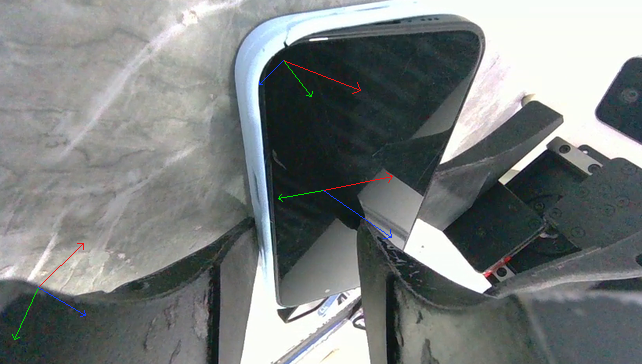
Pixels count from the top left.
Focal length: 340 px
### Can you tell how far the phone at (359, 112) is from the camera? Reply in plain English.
Along the camera's viewing axis, the phone at (359, 112) is 12.2 cm out.

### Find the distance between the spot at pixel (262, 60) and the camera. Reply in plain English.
From the viewpoint of this photo, the spot at pixel (262, 60) is 8.8 cm away.

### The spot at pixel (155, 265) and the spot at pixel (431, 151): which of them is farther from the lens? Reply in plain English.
Given the spot at pixel (155, 265) and the spot at pixel (431, 151), the farther one from the lens is the spot at pixel (431, 151).

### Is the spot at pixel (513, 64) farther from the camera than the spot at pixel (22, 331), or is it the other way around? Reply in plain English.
Between the spot at pixel (513, 64) and the spot at pixel (22, 331), the one lying at greater depth is the spot at pixel (513, 64).

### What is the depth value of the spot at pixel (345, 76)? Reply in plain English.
The picture puts the spot at pixel (345, 76) at a depth of 10.9 cm.

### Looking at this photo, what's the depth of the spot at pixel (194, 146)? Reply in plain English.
The distance from the camera to the spot at pixel (194, 146) comes out to 9.8 cm.

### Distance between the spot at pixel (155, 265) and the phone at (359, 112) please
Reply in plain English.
Taking depth into account, the spot at pixel (155, 265) and the phone at (359, 112) are 9.2 cm apart.

